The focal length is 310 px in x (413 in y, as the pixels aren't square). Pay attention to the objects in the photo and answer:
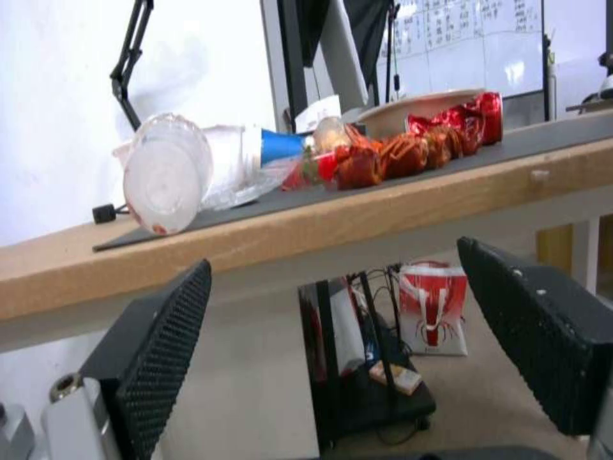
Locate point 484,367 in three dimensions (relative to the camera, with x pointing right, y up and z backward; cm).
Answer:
(76.7, -42.6, -133.1)

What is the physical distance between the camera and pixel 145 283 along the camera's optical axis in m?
0.224

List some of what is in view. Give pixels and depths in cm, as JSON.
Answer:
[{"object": "black rack", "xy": [371, 401], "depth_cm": 115.2}]

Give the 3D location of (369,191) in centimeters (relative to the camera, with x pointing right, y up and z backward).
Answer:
(5.0, 2.6, -24.6)

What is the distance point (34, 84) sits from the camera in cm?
80.0

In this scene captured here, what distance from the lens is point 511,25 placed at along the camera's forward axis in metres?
2.586

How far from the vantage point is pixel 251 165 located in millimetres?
514

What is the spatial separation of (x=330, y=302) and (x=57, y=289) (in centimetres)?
92.0

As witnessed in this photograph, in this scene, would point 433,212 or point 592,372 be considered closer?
point 592,372

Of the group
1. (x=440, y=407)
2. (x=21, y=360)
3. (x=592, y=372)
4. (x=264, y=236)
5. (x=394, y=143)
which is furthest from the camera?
(x=440, y=407)

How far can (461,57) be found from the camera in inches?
102.34

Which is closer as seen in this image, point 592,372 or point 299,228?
point 592,372

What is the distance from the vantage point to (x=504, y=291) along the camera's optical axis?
0.335 feet

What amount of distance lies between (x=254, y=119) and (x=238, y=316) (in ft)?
1.417

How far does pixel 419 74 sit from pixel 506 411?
2120 millimetres

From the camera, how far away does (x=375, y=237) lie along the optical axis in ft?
0.757

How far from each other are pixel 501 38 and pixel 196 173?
315.8cm

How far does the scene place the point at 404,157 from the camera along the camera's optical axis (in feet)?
0.908
